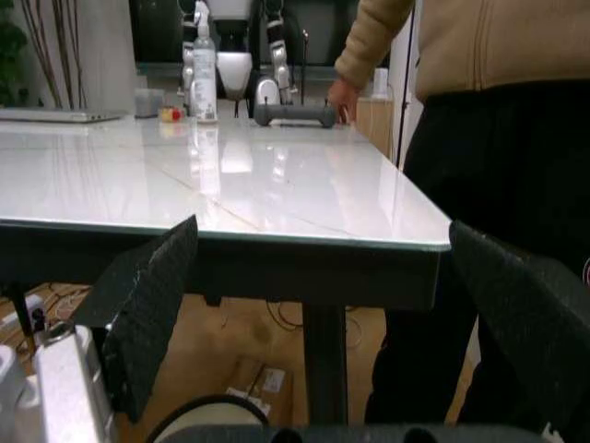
Query: I want to know how far the table @ (276, 185) is from the camera. [m] Roughly is fine. Tell me briefly.
Result: Around 0.29 m.
Query: I'm trying to tell which is farther from the camera, the surface at (62, 84) or the surface at (164, 385). Tell me briefly.
Result: The surface at (62, 84) is more distant.
Query: What's the straight distance from the surface at (197, 376) over to the table @ (276, 185)? [m] Roughly is fine. Tell me briefly.
Result: 1.06 m or so.
Query: Depth reading at the surface at (191, 132)? [m] Roughly is fine. Tell me briefly.
Result: I'd say 0.60 m.
